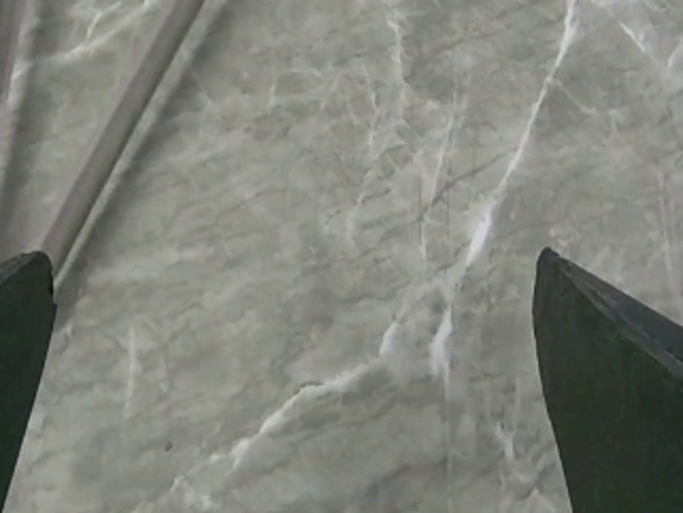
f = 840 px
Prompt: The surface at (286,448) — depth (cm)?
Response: 24.4 centimetres

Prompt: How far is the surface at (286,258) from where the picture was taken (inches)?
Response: 10.8 inches

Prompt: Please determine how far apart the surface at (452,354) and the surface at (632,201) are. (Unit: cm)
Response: 8.0 centimetres

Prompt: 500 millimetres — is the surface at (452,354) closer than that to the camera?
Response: Yes

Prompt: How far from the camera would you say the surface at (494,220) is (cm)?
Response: 27.3 centimetres

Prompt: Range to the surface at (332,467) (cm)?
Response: 24.0 centimetres

